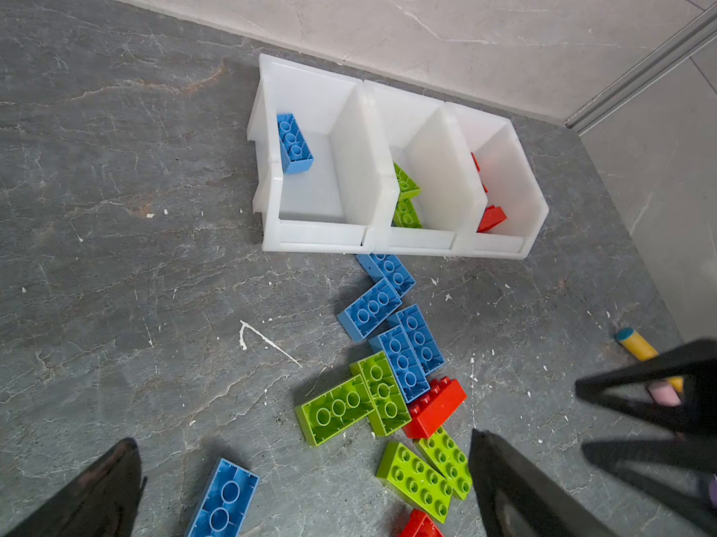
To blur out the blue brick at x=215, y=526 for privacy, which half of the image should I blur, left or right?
left
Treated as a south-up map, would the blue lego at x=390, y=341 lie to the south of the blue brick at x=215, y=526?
yes
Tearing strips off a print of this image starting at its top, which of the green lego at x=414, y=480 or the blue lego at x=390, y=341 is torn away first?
the blue lego
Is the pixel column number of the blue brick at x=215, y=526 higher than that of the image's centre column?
no
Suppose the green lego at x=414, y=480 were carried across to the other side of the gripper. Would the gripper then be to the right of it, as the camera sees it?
yes
